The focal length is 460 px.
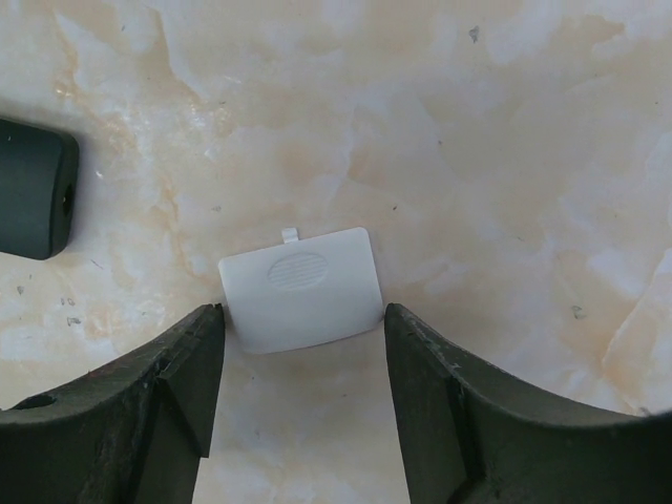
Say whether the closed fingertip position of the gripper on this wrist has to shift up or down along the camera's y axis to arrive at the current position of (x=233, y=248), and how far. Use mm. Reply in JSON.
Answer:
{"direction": "up", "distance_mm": 23}

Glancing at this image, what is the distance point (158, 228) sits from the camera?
14.1cm

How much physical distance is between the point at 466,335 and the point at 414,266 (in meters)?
0.03

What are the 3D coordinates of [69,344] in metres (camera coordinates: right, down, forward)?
(-0.089, 0.031, 0.147)

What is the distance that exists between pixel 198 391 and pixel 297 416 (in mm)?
61

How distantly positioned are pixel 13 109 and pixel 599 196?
0.19 metres

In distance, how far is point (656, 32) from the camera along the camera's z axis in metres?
0.14

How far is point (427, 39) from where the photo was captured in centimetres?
13.7

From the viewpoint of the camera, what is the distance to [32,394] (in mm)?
149

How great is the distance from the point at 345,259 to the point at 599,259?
3.47 inches

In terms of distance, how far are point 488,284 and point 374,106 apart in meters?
0.07

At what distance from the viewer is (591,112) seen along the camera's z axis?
147 mm

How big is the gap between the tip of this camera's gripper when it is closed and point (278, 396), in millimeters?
33

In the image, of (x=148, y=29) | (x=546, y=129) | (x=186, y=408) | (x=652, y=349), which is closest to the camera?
(x=186, y=408)

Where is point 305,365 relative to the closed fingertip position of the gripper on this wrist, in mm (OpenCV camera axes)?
(1, 18, 9)

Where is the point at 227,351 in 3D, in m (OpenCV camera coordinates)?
(-0.037, 0.034, 0.154)

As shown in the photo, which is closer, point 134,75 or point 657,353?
point 134,75

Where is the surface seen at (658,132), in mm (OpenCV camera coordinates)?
(105, -39, 152)

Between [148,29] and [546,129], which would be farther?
[546,129]

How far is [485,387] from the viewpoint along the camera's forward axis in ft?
0.28

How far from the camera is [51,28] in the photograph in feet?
0.41

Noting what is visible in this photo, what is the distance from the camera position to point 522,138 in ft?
0.48

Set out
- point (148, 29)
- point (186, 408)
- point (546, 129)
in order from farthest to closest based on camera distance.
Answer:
point (546, 129) > point (148, 29) > point (186, 408)

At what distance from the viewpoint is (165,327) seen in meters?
0.15

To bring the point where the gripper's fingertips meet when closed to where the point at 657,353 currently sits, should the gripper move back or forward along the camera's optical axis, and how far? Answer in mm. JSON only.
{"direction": "forward", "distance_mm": 24}

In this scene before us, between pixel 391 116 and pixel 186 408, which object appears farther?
pixel 391 116

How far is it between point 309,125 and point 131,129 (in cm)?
5.3
